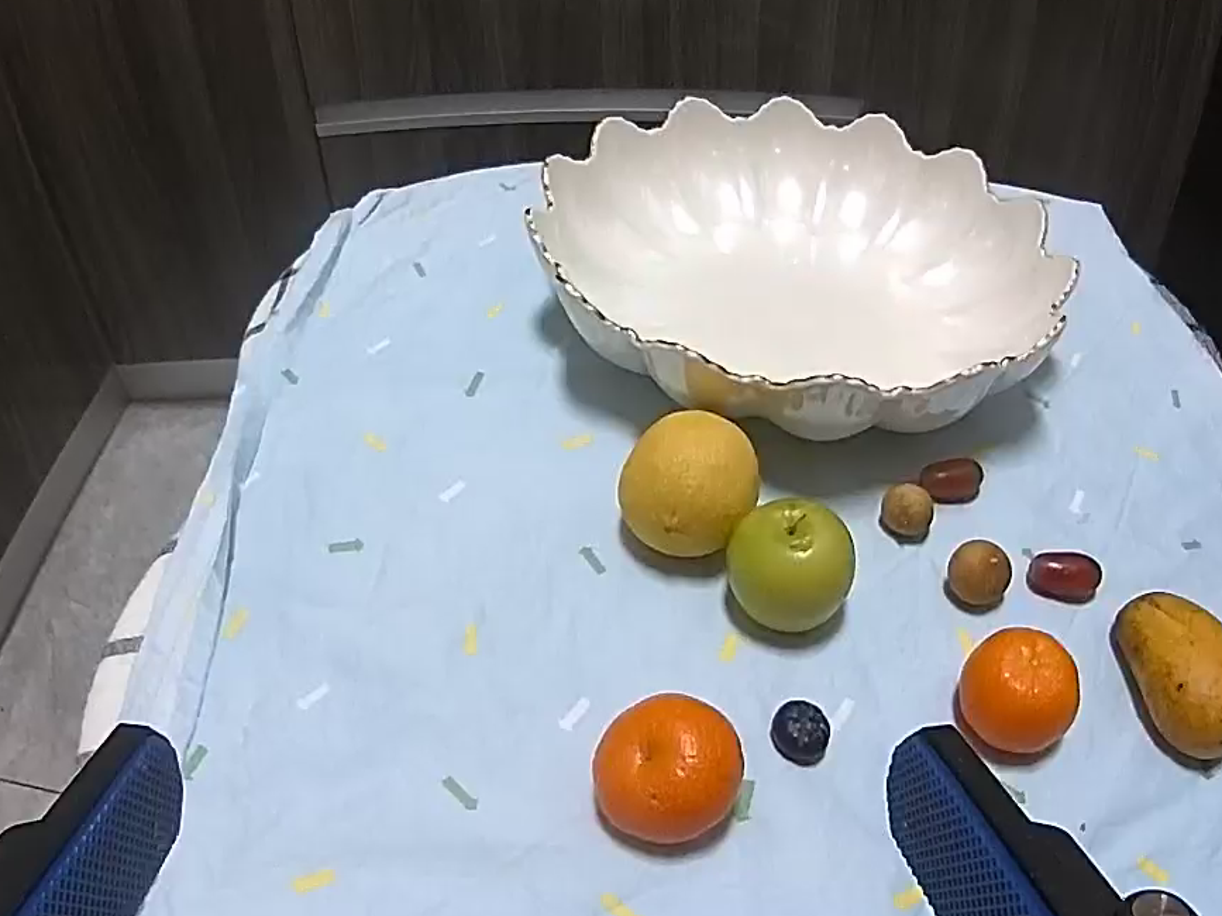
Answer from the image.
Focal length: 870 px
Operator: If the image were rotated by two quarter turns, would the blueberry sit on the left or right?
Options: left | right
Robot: left
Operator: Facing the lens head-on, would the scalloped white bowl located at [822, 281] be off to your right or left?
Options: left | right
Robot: left
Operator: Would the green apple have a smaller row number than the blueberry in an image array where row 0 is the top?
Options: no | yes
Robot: yes
